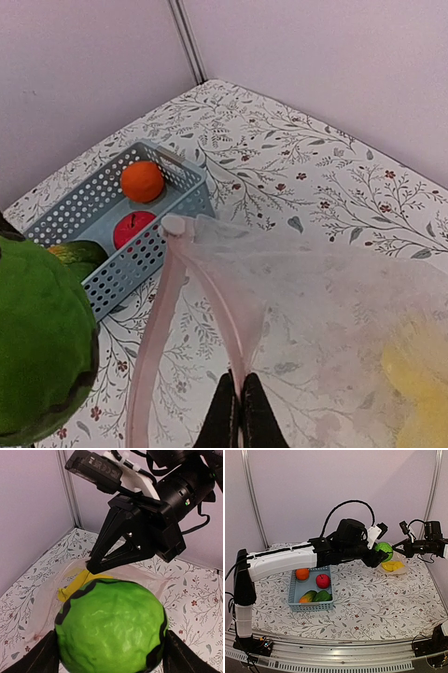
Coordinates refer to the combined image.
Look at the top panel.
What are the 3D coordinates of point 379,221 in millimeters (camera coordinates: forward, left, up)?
(406, -216, 3)

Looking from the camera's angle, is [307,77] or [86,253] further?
[307,77]

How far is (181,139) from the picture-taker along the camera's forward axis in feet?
2.198

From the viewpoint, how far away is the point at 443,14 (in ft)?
0.860

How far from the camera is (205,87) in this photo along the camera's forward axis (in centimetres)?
82.2

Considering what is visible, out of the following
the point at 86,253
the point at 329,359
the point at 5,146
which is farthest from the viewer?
the point at 5,146

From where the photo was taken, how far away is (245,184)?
52.2 centimetres

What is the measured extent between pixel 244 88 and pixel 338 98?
1.015ft

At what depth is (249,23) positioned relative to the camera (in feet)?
1.900

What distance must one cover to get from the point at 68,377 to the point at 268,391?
27.7cm

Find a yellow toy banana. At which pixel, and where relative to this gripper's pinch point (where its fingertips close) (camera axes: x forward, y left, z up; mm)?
[439,382], offset (151, -215, -113)

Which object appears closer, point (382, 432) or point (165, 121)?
point (382, 432)

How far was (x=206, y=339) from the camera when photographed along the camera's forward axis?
1.198ft

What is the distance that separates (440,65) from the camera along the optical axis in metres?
0.312

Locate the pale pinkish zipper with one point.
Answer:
[152,345]

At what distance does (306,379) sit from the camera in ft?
0.986

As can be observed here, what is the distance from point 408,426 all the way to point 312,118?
55.3cm

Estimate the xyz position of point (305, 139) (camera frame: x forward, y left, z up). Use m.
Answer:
(0.562, -0.151, 0.157)

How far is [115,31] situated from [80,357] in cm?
84.4
